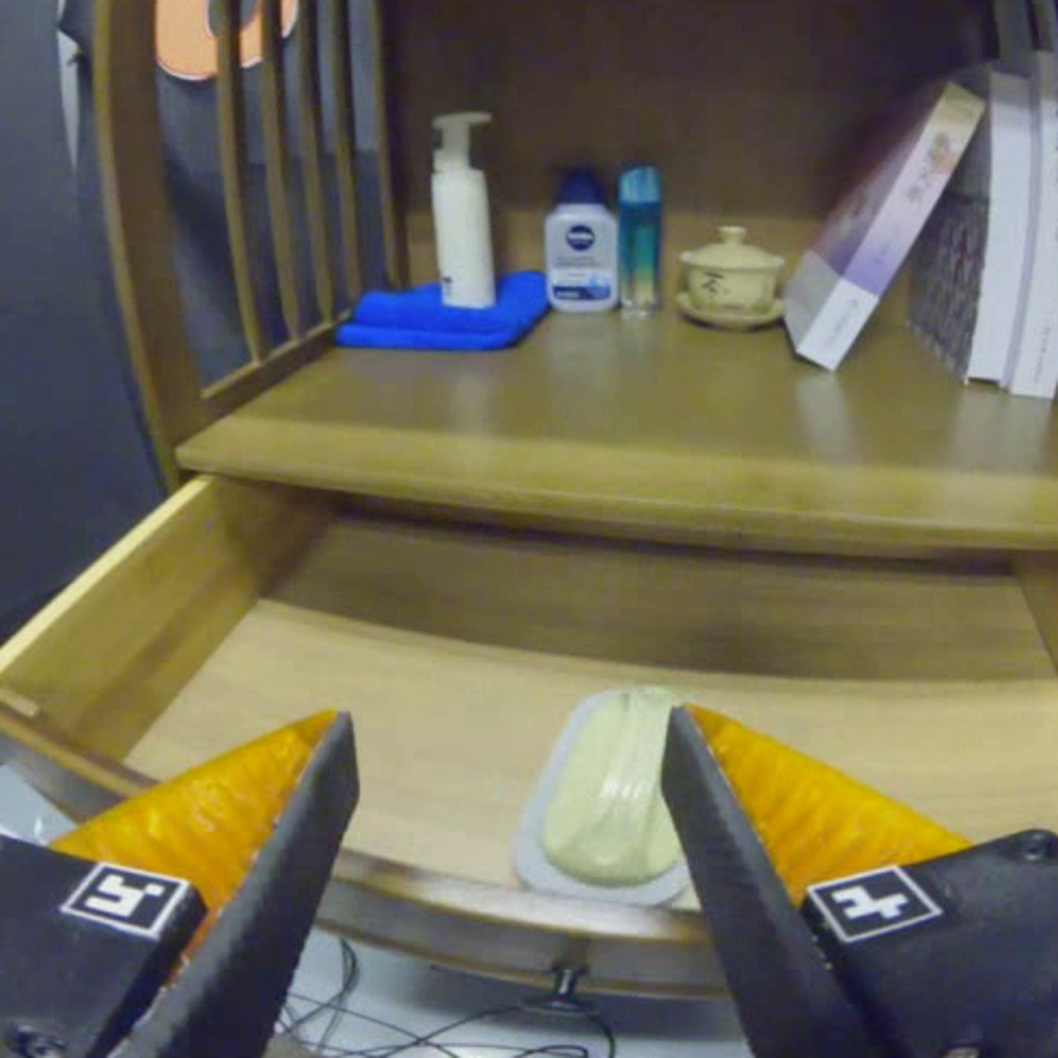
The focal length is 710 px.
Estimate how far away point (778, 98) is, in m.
0.466
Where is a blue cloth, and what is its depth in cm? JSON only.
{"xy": [399, 319], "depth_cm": 49.5}
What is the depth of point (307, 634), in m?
0.379
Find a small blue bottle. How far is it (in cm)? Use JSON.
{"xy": [638, 190], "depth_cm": 50.1}
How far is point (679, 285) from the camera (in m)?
0.569
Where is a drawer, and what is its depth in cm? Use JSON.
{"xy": [1003, 686], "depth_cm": 30.0}
